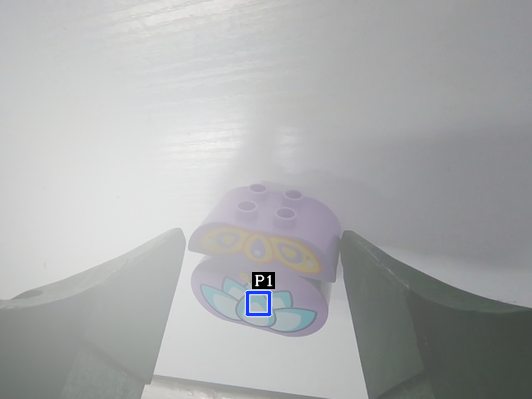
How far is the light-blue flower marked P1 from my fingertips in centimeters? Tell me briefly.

I'd put it at 3.0cm.

